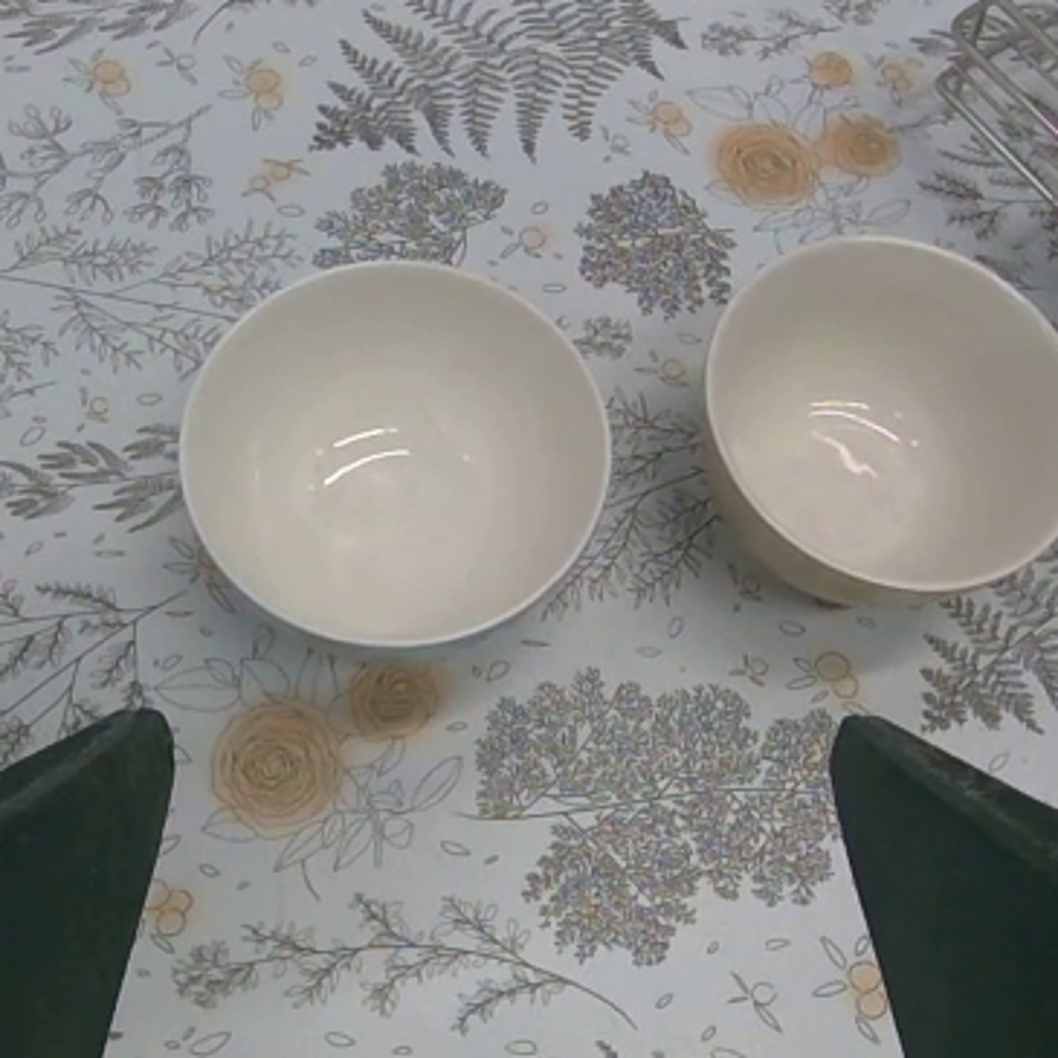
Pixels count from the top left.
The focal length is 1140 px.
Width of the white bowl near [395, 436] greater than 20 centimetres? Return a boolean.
False
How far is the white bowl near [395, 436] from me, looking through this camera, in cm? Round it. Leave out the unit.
36
